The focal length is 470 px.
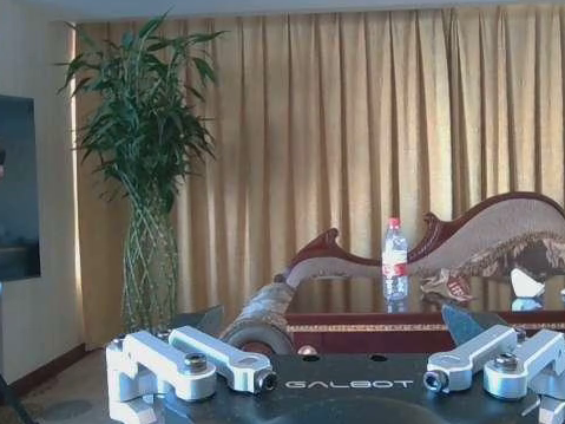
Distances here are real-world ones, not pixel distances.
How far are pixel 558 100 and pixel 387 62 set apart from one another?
3.955ft

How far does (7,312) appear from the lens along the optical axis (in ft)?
8.80

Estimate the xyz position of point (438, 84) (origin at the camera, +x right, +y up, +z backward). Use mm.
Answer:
(1064, 870, -3096)

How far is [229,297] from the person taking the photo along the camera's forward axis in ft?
10.78

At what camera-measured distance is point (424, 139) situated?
3.14 meters

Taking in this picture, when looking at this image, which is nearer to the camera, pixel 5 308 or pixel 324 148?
pixel 5 308

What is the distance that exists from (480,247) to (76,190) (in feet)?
8.87

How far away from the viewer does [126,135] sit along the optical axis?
2.48 metres

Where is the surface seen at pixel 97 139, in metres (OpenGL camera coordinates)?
(-0.975, 0.382, -2.509)

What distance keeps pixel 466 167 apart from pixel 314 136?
42.32 inches

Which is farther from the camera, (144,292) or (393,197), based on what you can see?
(393,197)

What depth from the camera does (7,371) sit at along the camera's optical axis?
2.64 metres

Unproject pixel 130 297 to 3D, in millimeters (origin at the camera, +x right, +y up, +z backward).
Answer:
(-822, -461, -2578)

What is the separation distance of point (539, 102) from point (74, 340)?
3.61 metres

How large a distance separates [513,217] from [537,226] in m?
0.13

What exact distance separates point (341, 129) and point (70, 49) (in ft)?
6.46

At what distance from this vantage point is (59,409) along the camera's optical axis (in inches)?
100.24

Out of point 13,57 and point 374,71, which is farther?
point 374,71

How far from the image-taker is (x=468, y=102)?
311.2 cm

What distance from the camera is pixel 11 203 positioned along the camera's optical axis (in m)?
2.44

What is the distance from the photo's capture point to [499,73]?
3.10 metres
